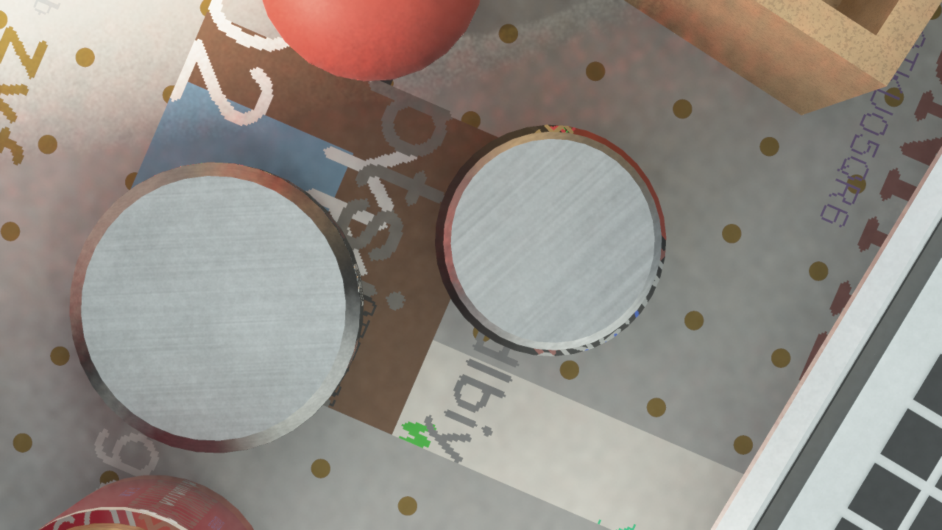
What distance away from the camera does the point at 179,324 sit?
790 mm

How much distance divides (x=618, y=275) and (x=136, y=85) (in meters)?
0.183

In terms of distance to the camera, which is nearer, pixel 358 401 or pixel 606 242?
pixel 606 242

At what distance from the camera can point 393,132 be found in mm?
824

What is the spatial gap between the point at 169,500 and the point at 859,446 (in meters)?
0.208

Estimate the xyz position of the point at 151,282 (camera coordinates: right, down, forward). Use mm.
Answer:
(-93, 5, 790)

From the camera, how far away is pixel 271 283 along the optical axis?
0.790 metres

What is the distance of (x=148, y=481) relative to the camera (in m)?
0.800

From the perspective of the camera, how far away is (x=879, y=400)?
813mm

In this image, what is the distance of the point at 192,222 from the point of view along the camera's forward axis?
789mm

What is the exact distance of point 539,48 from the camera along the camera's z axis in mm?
824

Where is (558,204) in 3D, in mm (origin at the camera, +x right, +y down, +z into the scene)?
(23, -16, 722)

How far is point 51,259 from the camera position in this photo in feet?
2.705

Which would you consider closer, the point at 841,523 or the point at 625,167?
the point at 625,167

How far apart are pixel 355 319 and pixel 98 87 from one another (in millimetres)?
110

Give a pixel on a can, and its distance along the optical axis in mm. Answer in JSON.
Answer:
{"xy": [215, 307], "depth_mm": 790}
